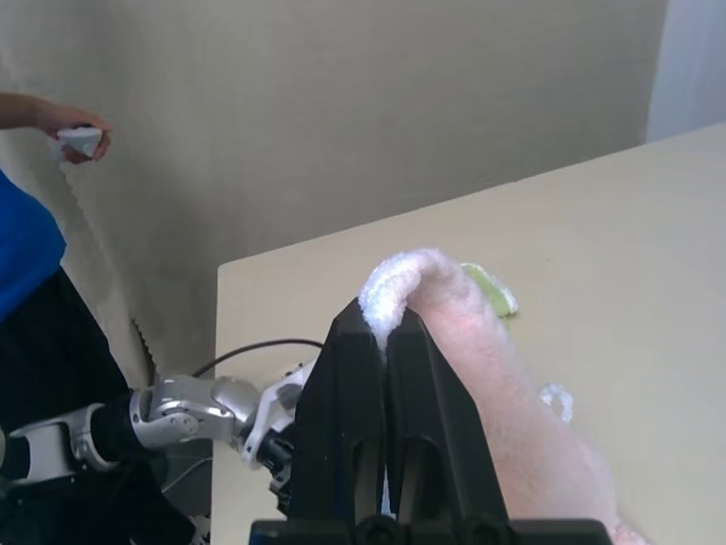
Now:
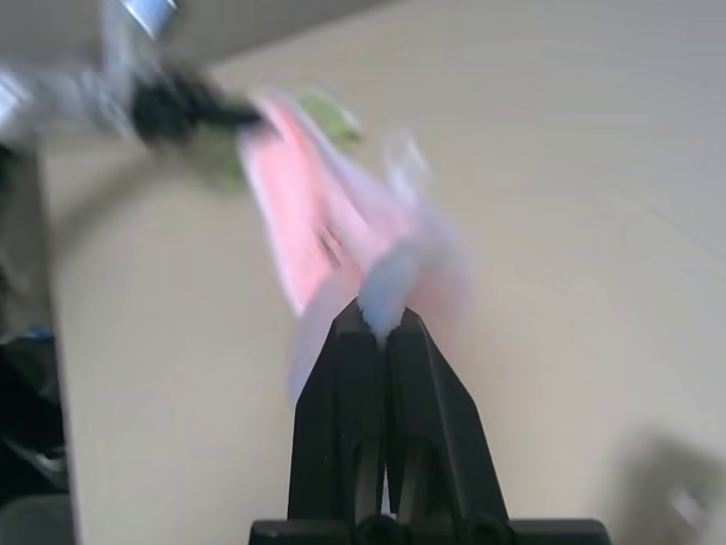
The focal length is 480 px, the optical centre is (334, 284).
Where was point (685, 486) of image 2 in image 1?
out of view
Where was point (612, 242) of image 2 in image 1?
out of view
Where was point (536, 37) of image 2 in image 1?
[712, 231]
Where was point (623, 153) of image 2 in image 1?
out of view
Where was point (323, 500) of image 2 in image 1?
on the gripper
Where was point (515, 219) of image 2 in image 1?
[704, 452]
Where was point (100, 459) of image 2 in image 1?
out of view
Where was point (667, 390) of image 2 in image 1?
out of view
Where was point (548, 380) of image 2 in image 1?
out of view
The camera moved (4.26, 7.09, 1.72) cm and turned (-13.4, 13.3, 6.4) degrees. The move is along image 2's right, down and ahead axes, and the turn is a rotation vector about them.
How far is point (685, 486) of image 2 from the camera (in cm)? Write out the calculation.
In image 1: out of view, so can't triangulate
Estimated depth ≈ 30.9 cm
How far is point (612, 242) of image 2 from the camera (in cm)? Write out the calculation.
In image 1: out of view, so can't triangulate
Estimated depth ≈ 42.0 cm
